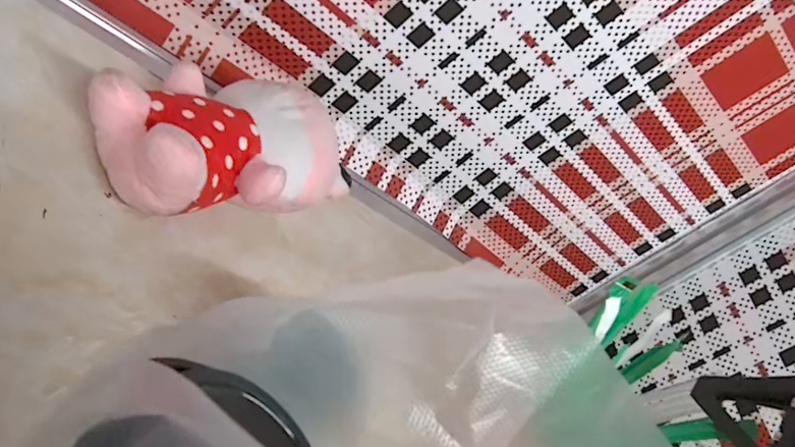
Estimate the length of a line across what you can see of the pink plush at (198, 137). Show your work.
Actual size ≈ 16.3 cm
Edges: (96, 141), (335, 134)
Apparent size = sqrt((335 - 96)^2 + (141 - 134)^2) = 239 px
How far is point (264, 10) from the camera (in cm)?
58.5
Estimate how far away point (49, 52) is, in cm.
45.3
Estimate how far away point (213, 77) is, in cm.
63.0
